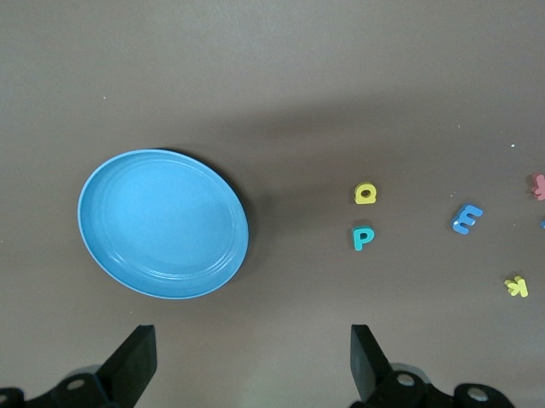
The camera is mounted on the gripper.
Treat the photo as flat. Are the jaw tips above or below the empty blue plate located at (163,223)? below
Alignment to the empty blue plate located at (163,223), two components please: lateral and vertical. 0.126 metres left / 0.022 metres up
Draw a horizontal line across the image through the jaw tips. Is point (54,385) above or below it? below
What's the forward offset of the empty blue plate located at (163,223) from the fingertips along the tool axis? 0.240 metres
